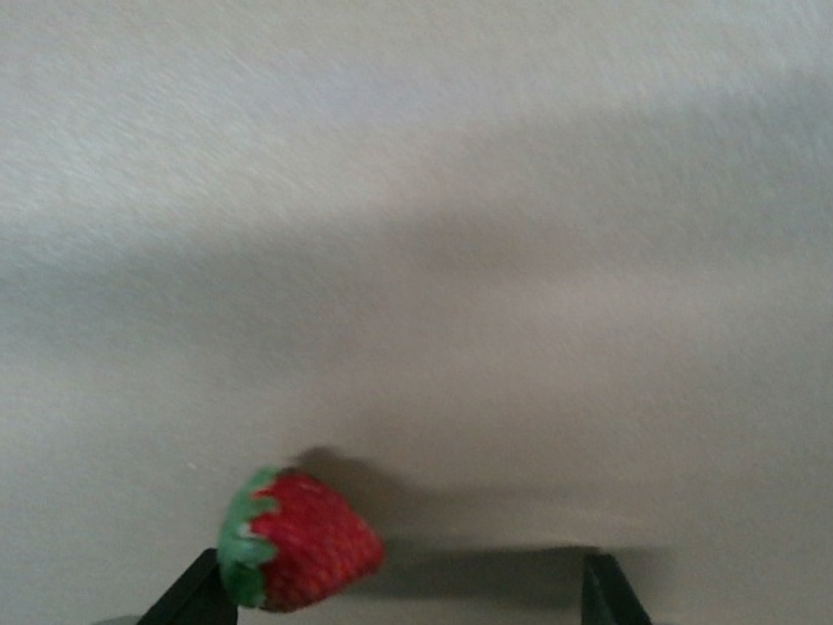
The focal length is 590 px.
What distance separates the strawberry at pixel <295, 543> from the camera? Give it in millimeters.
126 mm, roughly.
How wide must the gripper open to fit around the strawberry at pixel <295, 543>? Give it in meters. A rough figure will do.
About 0.03 m.
